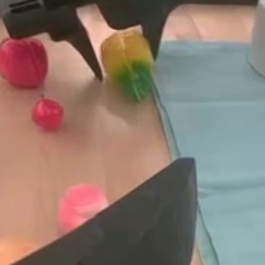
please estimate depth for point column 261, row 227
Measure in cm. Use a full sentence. Point column 261, row 227 appears at a camera distance of 32.5 centimetres.
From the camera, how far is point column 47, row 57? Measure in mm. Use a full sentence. From the lens, point column 47, row 57 is about 457 millimetres away.
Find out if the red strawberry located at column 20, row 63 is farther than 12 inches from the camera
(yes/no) Yes
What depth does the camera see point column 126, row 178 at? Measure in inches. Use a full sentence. The distance from the camera to point column 126, row 178 is 14.4 inches.
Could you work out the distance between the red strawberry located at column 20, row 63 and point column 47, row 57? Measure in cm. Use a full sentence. The 3D distance between the red strawberry located at column 20, row 63 and point column 47, row 57 comes to 2.9 centimetres.
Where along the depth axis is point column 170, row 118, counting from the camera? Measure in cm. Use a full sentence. Point column 170, row 118 appears at a camera distance of 41.9 centimetres.
